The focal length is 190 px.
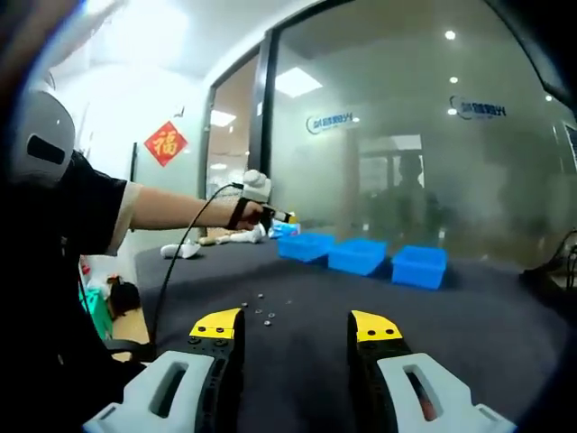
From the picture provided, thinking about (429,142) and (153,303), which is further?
(429,142)

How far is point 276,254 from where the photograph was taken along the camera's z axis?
593 mm

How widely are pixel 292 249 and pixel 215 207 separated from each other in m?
0.247

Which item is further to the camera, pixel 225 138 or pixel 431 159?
pixel 225 138

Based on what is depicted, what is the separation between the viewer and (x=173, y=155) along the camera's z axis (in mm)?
1409

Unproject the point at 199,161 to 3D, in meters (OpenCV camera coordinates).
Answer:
(-0.941, -0.591, 1.599)

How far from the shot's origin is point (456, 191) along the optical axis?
1.492 ft

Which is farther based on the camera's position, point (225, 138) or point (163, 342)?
point (225, 138)

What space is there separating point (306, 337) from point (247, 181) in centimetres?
36.0

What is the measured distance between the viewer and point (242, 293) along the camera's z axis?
323mm

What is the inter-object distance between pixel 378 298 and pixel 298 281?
166 mm

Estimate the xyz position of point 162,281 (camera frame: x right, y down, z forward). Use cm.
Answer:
(-29.1, 12.9, 32.3)

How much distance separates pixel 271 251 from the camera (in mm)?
641

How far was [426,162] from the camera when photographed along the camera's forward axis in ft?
1.685

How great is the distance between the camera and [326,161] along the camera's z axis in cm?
78.1

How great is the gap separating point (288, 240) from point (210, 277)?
0.254 metres

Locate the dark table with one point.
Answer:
(469, 308)

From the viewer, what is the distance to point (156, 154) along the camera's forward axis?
1.290 metres
